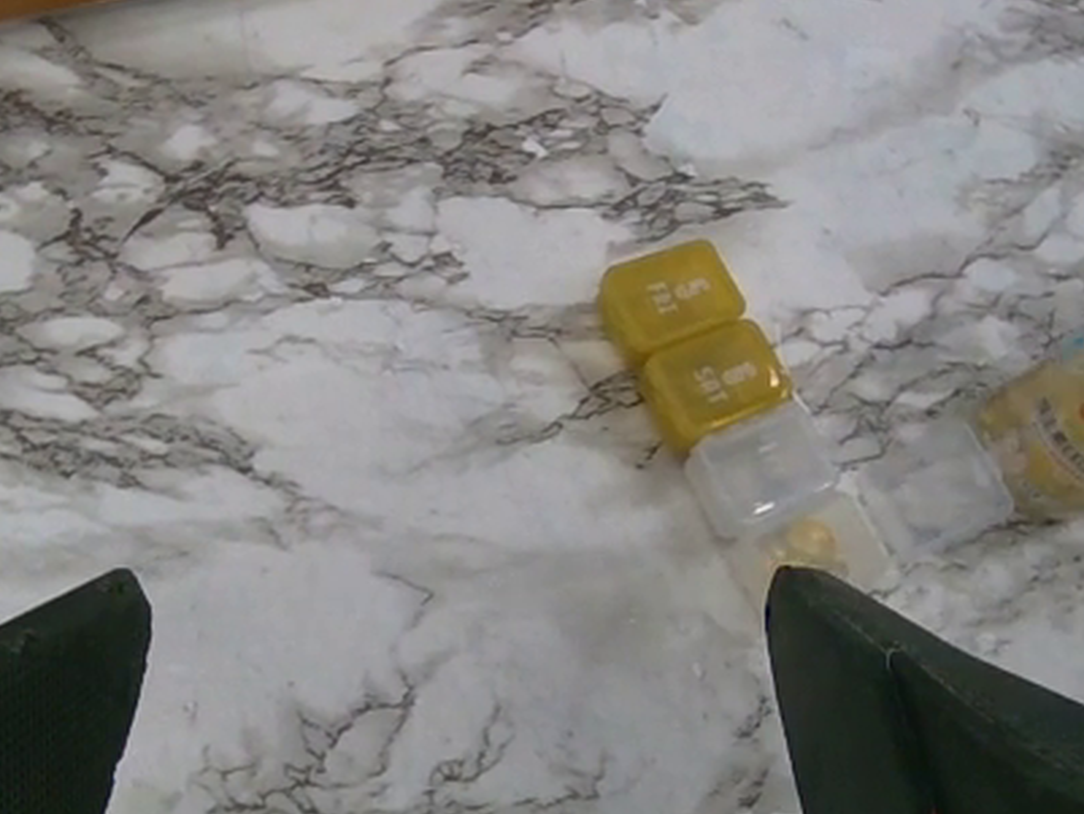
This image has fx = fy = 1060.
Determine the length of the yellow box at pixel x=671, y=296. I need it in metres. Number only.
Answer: 0.042
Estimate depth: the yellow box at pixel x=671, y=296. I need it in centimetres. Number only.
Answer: 31.5
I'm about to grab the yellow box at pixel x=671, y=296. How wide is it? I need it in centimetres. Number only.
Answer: 2.8
